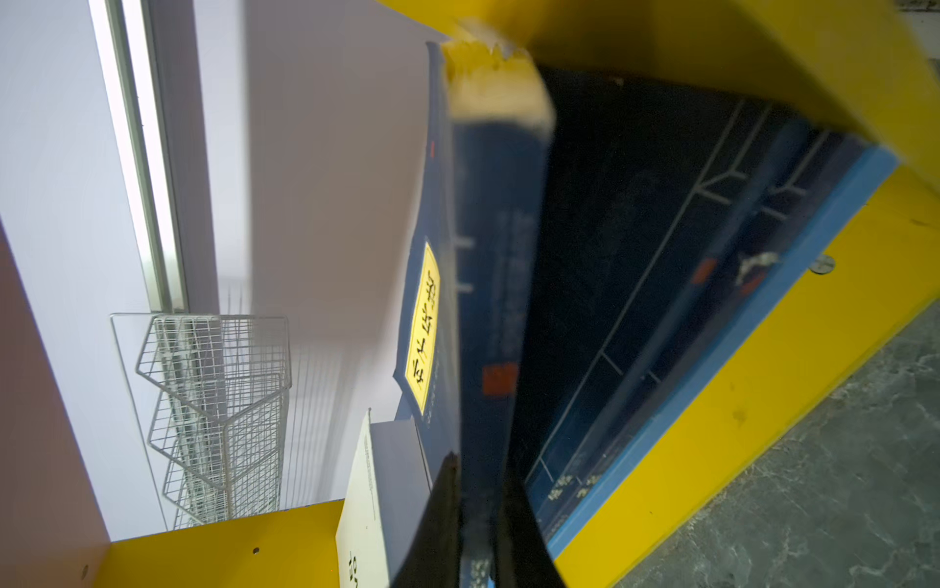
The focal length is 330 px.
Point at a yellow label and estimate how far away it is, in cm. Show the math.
Location: (419, 366)
Edge pixels: (415, 398), (433, 256)
Size in the image = sqrt((433 - 415)^2 + (398 - 256)^2) = 143 px
Physical size ≈ 7.8 cm
Depth = focal length * physical size / size in the image = 330 * 7.8 / 143 = 18.0 cm
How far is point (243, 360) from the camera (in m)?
0.454
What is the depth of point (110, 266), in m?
0.327
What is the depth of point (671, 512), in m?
0.225
